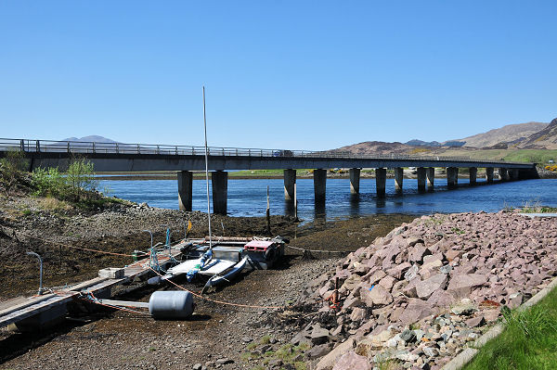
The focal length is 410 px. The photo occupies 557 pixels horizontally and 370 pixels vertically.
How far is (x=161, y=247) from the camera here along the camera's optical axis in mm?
27141

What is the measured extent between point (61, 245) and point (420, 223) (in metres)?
21.4

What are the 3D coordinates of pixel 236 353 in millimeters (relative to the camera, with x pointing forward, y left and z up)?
(11414, 1184, -4735)

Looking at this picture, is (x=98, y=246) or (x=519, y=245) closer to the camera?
(x=519, y=245)

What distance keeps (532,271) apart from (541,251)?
221cm

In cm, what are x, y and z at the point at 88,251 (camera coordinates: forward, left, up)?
(2495, 1163, -410)

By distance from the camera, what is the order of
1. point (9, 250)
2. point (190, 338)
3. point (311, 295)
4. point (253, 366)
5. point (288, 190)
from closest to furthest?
point (253, 366) < point (190, 338) < point (311, 295) < point (9, 250) < point (288, 190)

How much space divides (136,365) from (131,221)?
25.4 metres

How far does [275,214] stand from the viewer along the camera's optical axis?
50.4 meters

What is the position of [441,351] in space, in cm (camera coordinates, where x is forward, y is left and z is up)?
(728, -291, -299)

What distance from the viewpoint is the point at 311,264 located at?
23047mm

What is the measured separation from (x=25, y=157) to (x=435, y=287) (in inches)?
1483

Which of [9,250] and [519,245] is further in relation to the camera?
[9,250]

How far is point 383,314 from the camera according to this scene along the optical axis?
10742 mm

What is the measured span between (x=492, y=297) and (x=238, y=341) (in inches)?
284

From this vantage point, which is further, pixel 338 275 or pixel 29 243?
pixel 29 243

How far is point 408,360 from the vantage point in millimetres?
7191

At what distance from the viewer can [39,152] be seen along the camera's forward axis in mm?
37656

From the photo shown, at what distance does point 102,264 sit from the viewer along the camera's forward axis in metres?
22.8

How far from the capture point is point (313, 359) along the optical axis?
9.84 metres

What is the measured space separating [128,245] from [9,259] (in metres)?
7.03

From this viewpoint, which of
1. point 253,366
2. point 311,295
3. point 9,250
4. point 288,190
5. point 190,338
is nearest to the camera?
point 253,366

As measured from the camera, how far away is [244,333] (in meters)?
13.1
